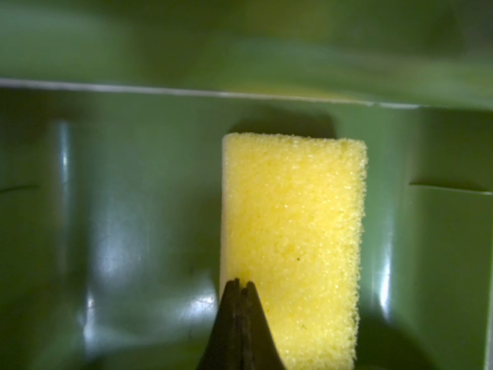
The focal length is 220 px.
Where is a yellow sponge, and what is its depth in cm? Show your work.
Pixel: (293, 235)
Edge pixels: (220, 248), (360, 256)
Apparent size = √((360 − 220)² + (256 − 248)²) = 140 px
Actual size ≈ 6.9 cm
Distance = focal length × actual size / apparent size = 220 × 6.9 / 140 = 10.8 cm
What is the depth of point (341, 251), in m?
0.105
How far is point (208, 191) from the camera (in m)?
0.115
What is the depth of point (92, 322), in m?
0.107
